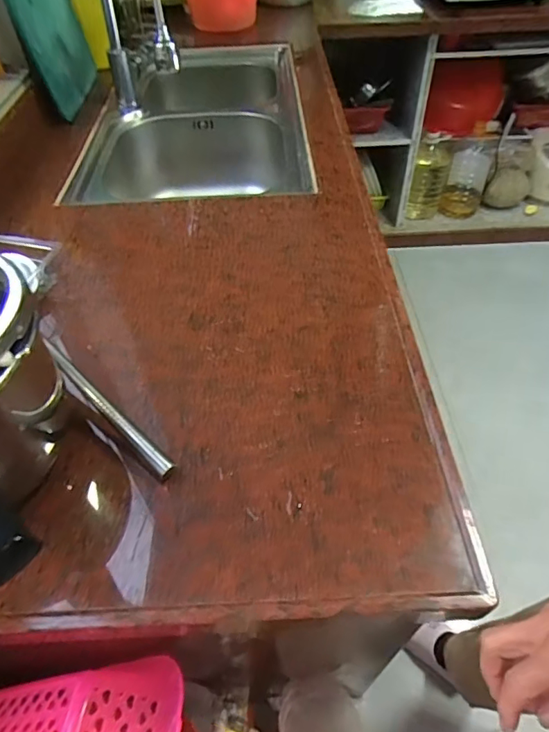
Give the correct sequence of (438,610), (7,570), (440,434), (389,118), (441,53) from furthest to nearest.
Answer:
(389,118), (441,53), (440,434), (438,610), (7,570)

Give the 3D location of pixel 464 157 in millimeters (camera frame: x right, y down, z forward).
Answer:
(802, -878, 2015)

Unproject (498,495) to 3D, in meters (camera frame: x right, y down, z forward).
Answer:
(0.648, 0.377, 1.385)

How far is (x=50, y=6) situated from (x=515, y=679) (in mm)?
1255

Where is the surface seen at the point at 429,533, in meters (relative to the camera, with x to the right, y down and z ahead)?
(0.128, 0.138, 0.395)

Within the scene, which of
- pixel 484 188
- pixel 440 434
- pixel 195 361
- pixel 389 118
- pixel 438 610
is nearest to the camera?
pixel 438 610

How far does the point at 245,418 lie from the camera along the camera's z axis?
0.473m

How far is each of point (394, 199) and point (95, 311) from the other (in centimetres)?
183.5

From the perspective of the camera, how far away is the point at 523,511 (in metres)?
1.359

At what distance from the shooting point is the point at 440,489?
0.418m

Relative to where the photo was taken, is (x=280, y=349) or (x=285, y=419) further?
(x=280, y=349)

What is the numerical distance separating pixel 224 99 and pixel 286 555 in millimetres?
1290

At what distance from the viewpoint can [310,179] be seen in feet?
2.656

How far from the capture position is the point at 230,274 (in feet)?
2.044

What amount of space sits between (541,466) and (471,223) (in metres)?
1.133

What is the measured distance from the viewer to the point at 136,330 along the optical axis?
556 mm

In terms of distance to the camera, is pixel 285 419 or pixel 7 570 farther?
pixel 285 419

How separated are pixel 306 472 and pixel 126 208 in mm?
507

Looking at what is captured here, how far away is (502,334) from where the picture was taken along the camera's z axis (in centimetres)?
198.7

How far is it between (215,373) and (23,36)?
0.767m

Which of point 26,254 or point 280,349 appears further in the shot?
point 26,254

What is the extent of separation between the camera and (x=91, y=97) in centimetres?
102.6

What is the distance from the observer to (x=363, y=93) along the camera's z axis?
1.751 meters
